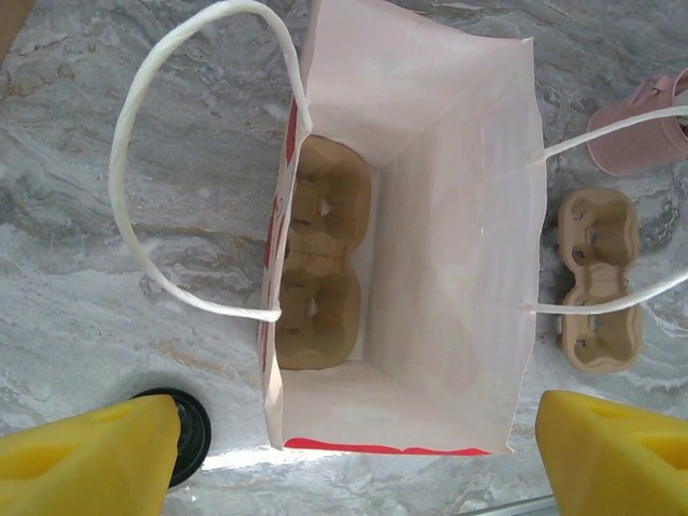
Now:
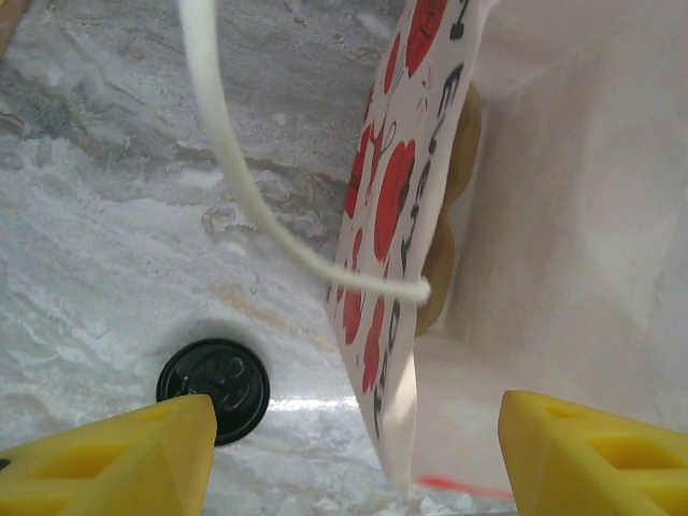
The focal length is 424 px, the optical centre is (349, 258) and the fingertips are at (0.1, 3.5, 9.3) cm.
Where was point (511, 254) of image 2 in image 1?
[399, 288]
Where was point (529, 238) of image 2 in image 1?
[408, 274]
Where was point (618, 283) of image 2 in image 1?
[455, 301]
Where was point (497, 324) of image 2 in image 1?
[394, 346]
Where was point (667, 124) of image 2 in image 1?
[469, 186]
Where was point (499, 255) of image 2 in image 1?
[392, 289]
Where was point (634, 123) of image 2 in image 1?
[454, 185]
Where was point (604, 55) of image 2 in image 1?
[436, 136]
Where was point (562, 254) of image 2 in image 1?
[426, 284]
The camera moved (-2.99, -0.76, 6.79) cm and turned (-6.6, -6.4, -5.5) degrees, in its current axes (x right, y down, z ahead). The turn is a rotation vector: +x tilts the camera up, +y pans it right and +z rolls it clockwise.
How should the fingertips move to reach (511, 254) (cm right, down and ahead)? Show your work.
Same point in image 1: (399, 288)
Lens distortion: small
Corrected for the turn = (399, 288) rotated by (6.6, 6.4, 5.5) degrees = (447, 246)
Disparity in x = 447 − 511 = -64 px
Pixels from centre = 447 − 349 = 98 px
Depth = (focal length × move right − pixels from centre × move ahead) ÷ disparity = (424 × (-2.99) − 98 × 6.79) ÷ (-64) = (-1267.76 − 665.42) ÷ (-64) = -1933.18 ÷ (-64) = 30.2 cm
Right of the camera = (x − centre x) × depth ÷ focal length = (511 − 349) × 30.2 ÷ 424 = 11.5 cm
Down from the camera = (y − centre y) × depth ÷ focal length = (254 − 258) × 30.2 ÷ 424 = -0.3 cm
From the fingertips = (right, down, depth) − fingertips = (11.5, -0.3, 30.2) − (0.1, 3.5, 9.3) = (11.4, -3.8, 20.9) cm
Is that point where the fingertips would close? no
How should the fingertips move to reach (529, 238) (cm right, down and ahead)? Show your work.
Same point in image 1: (408, 274)
Lens distortion: small
Corrected for the turn = (408, 274) rotated by (6.6, 6.4, 5.5) degrees = (458, 233)
Disparity in x = 458 − 529 = -71 px
Pixels from centre = 458 − 349 = 109 px
Depth = (focal length × move right − pixels from centre × move ahead) ÷ disparity = (424 × (-2.99) − 109 × 6.79) ÷ (-71) = (-1267.76 − 740.11) ÷ (-71) = -2007.87 ÷ (-71) = 28.3 cm
Right of the camera = (x − centre x) × depth ÷ focal length = (529 − 349) × 28.3 ÷ 424 = 12.0 cm
Down from the camera = (y − centre y) × depth ÷ focal length = (238 − 258) × 28.3 ÷ 424 = -1.3 cm
From the fingertips = (right, down, depth) − fingertips = (12.0, -1.3, 28.3) − (0.1, 3.5, 9.3) = (11.9, -4.8, 19.0) cm
Is that point where the fingertips would close? no
